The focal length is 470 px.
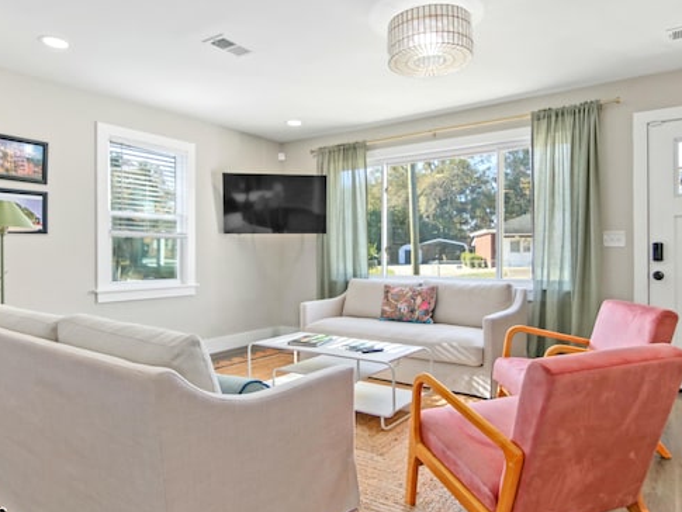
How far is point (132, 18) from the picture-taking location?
8.89 ft

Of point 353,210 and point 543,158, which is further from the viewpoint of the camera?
point 353,210

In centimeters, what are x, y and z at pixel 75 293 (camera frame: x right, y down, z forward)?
(-218, 30, 387)

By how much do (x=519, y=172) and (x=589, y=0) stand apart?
1902 millimetres

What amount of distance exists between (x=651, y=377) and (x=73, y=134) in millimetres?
4211

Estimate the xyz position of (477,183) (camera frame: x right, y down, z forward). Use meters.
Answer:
(1.33, -0.71, 4.53)

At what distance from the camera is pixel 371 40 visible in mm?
2995

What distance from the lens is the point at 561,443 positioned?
1.37 meters

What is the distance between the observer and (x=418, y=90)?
13.0 feet

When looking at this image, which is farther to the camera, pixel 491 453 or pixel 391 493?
pixel 391 493

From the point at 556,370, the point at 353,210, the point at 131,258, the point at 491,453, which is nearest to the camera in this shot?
the point at 556,370

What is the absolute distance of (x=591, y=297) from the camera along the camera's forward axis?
3.75m

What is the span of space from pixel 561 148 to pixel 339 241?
2431 millimetres

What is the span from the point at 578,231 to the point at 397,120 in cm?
212

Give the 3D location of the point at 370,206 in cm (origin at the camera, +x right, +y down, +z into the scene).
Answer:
(33, -57, 524)

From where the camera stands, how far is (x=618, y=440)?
1.45 m

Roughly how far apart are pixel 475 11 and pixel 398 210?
8.68ft

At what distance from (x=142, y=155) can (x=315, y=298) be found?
95.1 inches

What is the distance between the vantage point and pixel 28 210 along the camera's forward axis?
11.7ft

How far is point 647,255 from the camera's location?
3.62m

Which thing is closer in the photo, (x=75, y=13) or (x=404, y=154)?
(x=75, y=13)

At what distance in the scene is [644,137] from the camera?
3616 millimetres

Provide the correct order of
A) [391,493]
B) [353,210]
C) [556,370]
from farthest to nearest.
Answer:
[353,210] → [391,493] → [556,370]
